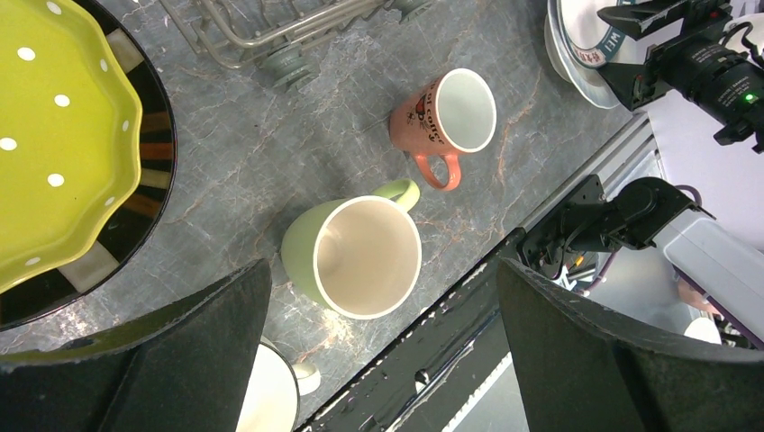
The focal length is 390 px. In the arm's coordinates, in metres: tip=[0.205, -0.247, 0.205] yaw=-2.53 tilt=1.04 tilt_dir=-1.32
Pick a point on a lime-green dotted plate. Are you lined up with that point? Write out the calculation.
Lime-green dotted plate: pixel (70, 103)
Spot straight below the gripper: (260, 252)
Error right in the picture ≈ -0.120 m
Error up in the picture ≈ 0.093 m
Picture right, in the arm's axes = (cos(yaw), sin(yaw)) = (cos(-2.53), sin(-2.53)) = (-0.819, -0.574)
Picture up, in the arm's axes = (-sin(yaw), cos(yaw)) = (0.574, -0.819)
Move = error right · picture right + error up · picture up = -0.120 · (-0.819, -0.574) + 0.093 · (0.574, -0.819) = (0.152, -0.007) m
Goal = tip + move = (0.205, -0.247) + (0.152, -0.007) = (0.357, -0.254) m
Distance to move = √(0.152² + (-0.007)²) = 0.152 m
Lined up (within 0.02 m)? 0.152 ≥ 0.02, so no
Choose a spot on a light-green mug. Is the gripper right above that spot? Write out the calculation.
Light-green mug: pixel (351, 247)
Spot straight below the gripper: (260, 252)
Error right in the picture ≈ 0.072 m
Error up in the picture ≈ 0.003 m
Picture right, in the arm's axes = (cos(yaw), sin(yaw)) = (cos(-2.53), sin(-2.53)) = (-0.819, -0.574)
Picture up, in the arm's axes = (-sin(yaw), cos(yaw)) = (0.574, -0.819)
Move = error right · picture right + error up · picture up = 0.072 · (-0.819, -0.574) + 0.003 · (0.574, -0.819) = (-0.057, -0.044) m
Goal = tip + move = (0.205, -0.247) + (-0.057, -0.044) = (0.148, -0.291) m
Distance to move = √((-0.057)² + (-0.044)²) = 0.072 m
Lined up (within 0.02 m)? 0.072 ≥ 0.02, so no
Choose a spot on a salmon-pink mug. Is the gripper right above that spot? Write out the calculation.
Salmon-pink mug: pixel (422, 135)
Spot straight below the gripper: (260, 252)
Error right in the picture ≈ 0.119 m
Error up in the picture ≈ 0.098 m
Picture right, in the arm's axes = (cos(yaw), sin(yaw)) = (cos(-2.53), sin(-2.53)) = (-0.819, -0.574)
Picture up, in the arm's axes = (-sin(yaw), cos(yaw)) = (0.574, -0.819)
Move = error right · picture right + error up · picture up = 0.119 · (-0.819, -0.574) + 0.098 · (0.574, -0.819) = (-0.041, -0.149) m
Goal = tip + move = (0.205, -0.247) + (-0.041, -0.149) = (0.164, -0.396) m
Distance to move = √((-0.041)² + (-0.149)²) = 0.155 m
Lined up (within 0.02 m)? 0.155 ≥ 0.02, so no
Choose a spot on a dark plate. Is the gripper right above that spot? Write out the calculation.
Dark plate: pixel (51, 290)
Spot straight below the gripper: (260, 252)
Error right in the picture ≈ -0.127 m
Error up in the picture ≈ -0.019 m
Picture right, in the arm's axes = (cos(yaw), sin(yaw)) = (cos(-2.53), sin(-2.53)) = (-0.819, -0.574)
Picture up, in the arm's axes = (-sin(yaw), cos(yaw)) = (0.574, -0.819)
Move = error right · picture right + error up · picture up = -0.127 · (-0.819, -0.574) + (-0.019) · (0.574, -0.819) = (0.093, 0.088) m
Goal = tip + move = (0.205, -0.247) + (0.093, 0.088) = (0.298, -0.159) m
Distance to move = √(0.093² + 0.088²) = 0.128 m
Lined up (within 0.02 m)? 0.128 ≥ 0.02, so no
